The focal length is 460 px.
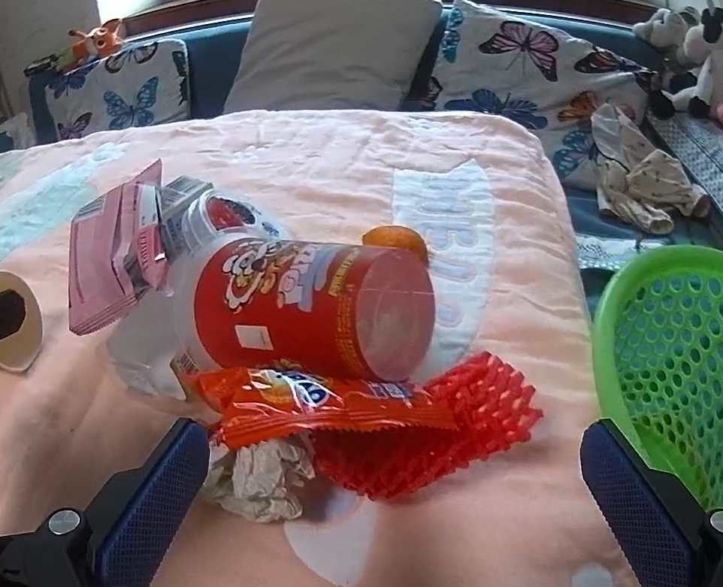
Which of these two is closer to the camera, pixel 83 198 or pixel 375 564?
pixel 375 564

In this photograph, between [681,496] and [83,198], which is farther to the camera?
[83,198]

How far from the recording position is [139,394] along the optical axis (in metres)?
0.264

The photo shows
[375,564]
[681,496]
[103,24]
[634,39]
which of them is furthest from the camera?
[103,24]

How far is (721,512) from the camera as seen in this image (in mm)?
59

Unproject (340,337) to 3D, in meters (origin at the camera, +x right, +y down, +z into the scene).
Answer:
(-0.008, 0.017, 0.173)

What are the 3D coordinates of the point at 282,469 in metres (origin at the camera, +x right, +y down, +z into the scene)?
(-0.034, 0.075, 0.186)

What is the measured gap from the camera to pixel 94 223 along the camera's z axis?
0.265 m

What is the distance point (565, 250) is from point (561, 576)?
25.3cm

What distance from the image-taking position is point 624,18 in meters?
1.178

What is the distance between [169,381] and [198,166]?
33.1 centimetres

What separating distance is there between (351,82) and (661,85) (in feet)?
2.819

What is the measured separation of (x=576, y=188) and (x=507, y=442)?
0.940 meters

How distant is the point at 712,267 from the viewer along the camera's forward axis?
30.0 centimetres

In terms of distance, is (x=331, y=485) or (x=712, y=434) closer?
(x=331, y=485)

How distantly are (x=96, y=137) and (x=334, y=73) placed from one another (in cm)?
64.9

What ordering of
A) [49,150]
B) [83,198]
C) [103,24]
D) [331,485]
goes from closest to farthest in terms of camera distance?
[331,485]
[83,198]
[49,150]
[103,24]

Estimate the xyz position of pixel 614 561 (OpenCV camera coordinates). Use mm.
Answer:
(116, 127, 166)

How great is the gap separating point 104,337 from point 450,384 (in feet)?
0.836

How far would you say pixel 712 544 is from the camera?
54 mm

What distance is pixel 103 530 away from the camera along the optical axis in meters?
0.067

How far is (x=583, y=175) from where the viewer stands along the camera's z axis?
0.952 m

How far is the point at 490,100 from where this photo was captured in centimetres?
105.5
